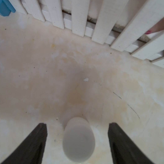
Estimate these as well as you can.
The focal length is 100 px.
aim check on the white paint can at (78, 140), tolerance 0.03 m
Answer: Yes.
